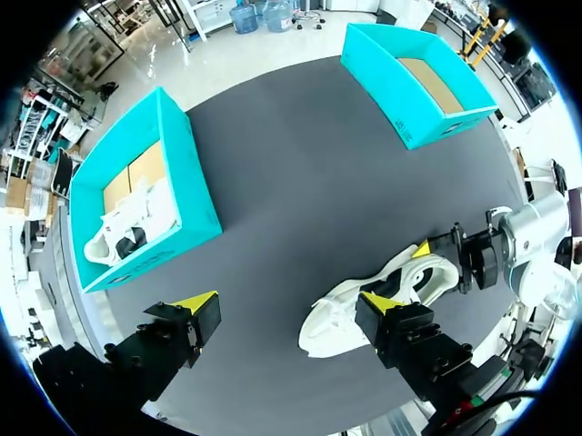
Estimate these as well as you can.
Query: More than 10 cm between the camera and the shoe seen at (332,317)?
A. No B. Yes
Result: B
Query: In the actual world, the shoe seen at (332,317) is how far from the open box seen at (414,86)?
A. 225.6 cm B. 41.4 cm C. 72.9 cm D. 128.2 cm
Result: B
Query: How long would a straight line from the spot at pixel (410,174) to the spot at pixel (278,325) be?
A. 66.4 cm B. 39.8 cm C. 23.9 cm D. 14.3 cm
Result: B
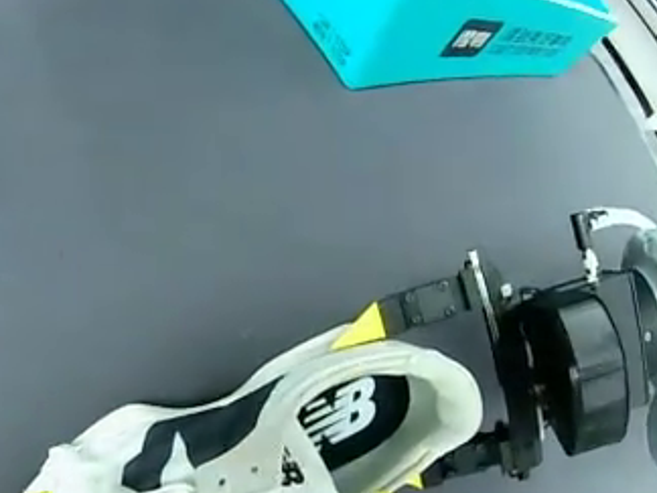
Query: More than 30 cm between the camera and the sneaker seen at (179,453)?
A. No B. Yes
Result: A
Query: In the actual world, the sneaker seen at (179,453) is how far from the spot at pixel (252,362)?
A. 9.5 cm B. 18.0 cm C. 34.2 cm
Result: A
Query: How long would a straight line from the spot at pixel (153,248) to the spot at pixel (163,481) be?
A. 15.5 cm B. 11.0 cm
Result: A
